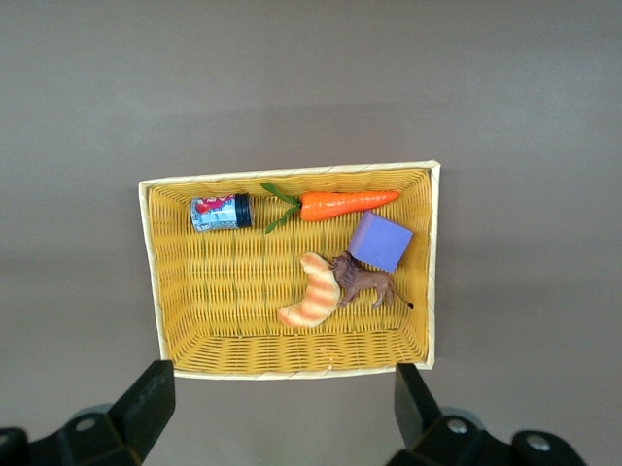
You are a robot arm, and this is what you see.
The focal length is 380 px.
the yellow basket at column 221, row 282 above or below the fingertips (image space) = Above.
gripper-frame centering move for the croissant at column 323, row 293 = Right 2.8 centimetres, down 6.8 centimetres.
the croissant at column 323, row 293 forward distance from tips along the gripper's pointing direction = 36.9 centimetres.
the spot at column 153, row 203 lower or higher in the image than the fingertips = Higher.
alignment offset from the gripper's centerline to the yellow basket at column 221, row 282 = Left 12.5 centimetres, down 5.9 centimetres.
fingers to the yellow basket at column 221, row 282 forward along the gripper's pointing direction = 40.2 centimetres.
